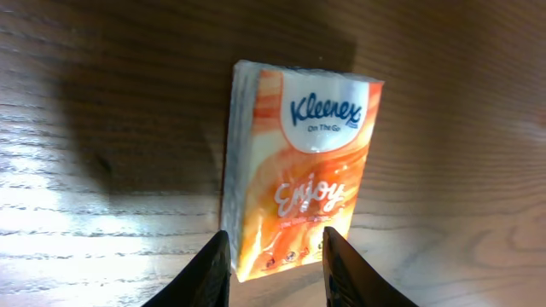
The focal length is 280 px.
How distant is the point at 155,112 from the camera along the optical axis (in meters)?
0.092

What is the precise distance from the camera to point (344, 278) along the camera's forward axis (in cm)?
6.8

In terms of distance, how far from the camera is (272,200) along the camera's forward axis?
0.319 ft

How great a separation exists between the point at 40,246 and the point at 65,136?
0.038 meters

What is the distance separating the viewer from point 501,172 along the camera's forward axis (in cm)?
22.2

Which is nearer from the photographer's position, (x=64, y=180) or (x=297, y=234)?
(x=64, y=180)

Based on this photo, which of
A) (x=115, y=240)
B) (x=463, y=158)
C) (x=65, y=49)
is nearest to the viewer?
(x=65, y=49)

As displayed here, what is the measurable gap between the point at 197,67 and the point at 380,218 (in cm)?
13.8

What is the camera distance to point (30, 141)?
0.261ft

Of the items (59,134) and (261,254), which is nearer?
(59,134)

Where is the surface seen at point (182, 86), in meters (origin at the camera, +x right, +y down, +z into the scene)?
(-0.029, -0.022, 0.093)

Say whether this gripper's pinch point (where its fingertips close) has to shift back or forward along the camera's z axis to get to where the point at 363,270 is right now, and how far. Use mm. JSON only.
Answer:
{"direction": "back", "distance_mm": 30}

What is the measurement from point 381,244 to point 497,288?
0.252m

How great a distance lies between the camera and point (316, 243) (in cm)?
11.3

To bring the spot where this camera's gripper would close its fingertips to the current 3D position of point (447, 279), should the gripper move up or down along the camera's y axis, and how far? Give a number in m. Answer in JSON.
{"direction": "down", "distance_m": 0.079}

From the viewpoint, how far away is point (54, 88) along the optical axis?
0.078 m

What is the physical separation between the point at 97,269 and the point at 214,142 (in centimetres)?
6.3

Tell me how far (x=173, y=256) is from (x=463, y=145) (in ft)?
0.621

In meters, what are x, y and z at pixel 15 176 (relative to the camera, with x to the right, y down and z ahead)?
(-0.075, 0.007, 0.081)

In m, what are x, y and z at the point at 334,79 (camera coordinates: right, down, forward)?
(0.021, -0.024, 0.091)

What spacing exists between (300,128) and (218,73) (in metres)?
0.035

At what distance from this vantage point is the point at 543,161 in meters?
0.252

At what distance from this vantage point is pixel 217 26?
9.1 cm

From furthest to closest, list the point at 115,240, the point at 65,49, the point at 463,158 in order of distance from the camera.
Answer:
the point at 463,158 → the point at 115,240 → the point at 65,49

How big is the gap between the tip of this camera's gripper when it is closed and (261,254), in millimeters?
9

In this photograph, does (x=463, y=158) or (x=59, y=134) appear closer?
(x=59, y=134)

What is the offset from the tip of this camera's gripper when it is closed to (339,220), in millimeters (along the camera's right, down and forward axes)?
(29, -7, 20)
